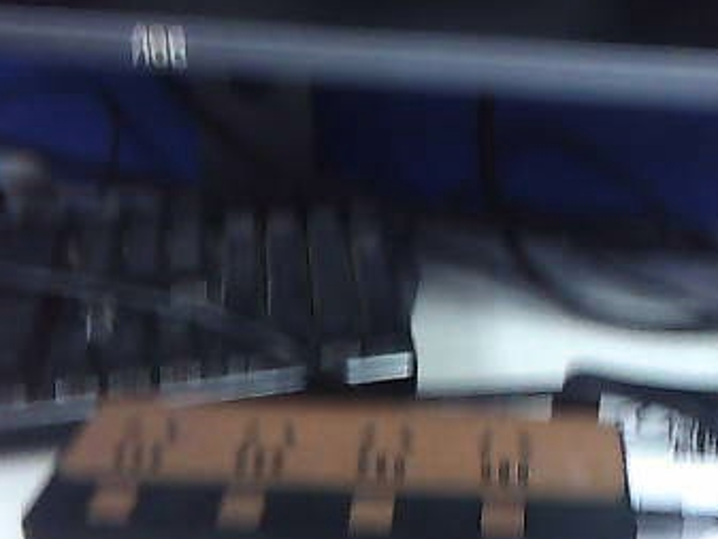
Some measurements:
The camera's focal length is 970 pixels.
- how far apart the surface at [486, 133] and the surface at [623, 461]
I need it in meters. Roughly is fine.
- About 0.19m apart.
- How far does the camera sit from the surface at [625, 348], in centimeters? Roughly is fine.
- It's roughly 45cm from the lens.
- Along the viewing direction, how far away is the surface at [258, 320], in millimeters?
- The camera is 399mm from the surface at [258, 320].
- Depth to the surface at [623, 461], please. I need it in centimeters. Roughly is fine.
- Maybe 33cm.
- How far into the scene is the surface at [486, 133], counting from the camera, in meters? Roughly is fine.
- The camera is 0.46m from the surface at [486, 133].
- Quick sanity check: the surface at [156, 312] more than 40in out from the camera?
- Nope.
